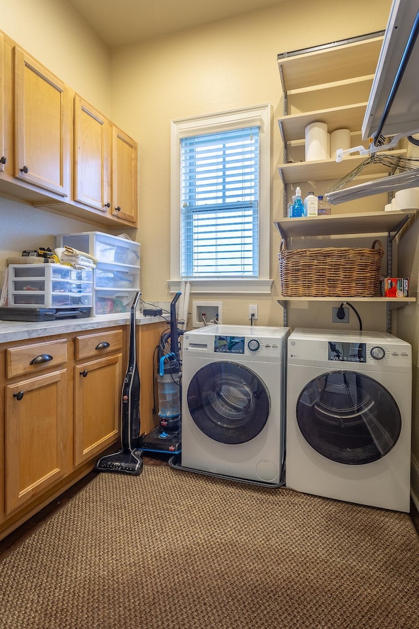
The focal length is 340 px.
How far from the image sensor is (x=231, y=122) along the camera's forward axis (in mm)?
2645

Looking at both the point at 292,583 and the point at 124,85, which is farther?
the point at 124,85

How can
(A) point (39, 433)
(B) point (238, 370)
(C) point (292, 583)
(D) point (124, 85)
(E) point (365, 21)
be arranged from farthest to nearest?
(D) point (124, 85) → (E) point (365, 21) → (B) point (238, 370) → (A) point (39, 433) → (C) point (292, 583)

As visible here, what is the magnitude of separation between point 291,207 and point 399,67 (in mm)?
1340

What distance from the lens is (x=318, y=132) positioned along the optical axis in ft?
7.08

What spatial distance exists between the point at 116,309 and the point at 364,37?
231 centimetres

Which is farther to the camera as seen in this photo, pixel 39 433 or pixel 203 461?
pixel 203 461

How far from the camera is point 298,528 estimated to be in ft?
5.22

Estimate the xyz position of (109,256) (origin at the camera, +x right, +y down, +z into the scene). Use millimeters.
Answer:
(-743, -431, 2541)

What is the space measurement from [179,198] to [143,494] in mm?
2170

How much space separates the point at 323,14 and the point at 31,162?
2270mm

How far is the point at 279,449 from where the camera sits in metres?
1.89

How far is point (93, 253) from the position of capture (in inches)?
92.0

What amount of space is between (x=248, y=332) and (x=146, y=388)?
0.85 m

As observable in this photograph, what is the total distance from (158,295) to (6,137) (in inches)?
59.4

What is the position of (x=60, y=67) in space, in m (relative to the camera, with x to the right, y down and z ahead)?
(-1.07, -1.78, 2.46)

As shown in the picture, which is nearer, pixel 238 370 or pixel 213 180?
pixel 238 370

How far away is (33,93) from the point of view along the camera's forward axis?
186 cm

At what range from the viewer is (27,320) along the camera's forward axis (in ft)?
5.94

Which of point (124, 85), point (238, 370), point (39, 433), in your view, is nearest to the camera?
point (39, 433)

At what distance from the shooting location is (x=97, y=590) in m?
1.24

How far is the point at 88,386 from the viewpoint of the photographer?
191 centimetres

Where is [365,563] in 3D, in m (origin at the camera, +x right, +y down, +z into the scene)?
(0.63, 1.01, 1.39)
